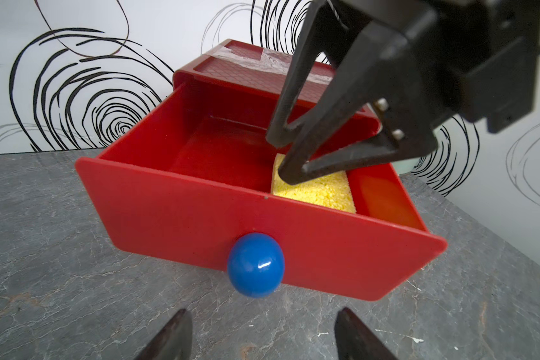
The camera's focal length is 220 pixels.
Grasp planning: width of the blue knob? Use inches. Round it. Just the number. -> 1
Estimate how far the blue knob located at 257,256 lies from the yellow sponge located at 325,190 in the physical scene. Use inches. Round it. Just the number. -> 4
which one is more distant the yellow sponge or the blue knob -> yellow sponge
